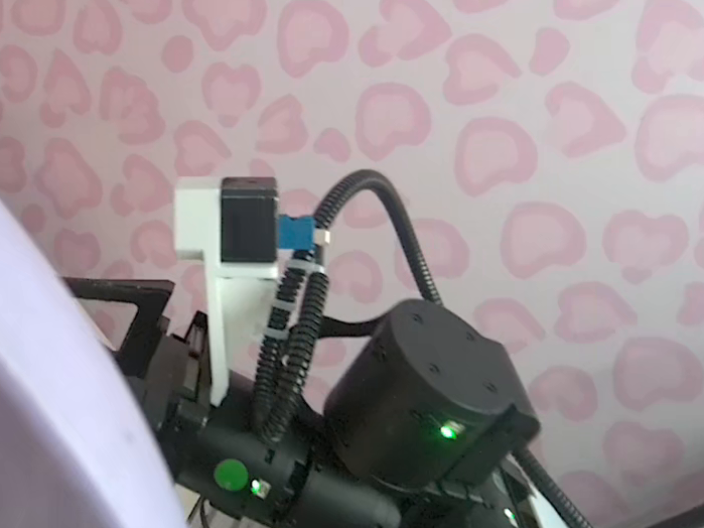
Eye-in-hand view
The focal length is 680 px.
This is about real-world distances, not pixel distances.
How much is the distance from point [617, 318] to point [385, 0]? I get 35.1 centimeters.
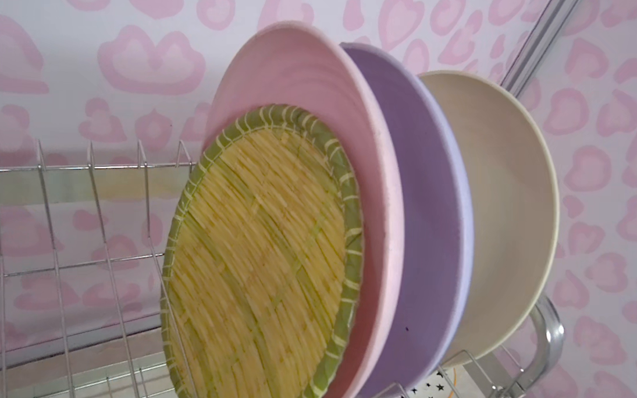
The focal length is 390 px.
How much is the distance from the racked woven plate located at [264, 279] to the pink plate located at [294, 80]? I get 9.5 centimeters.
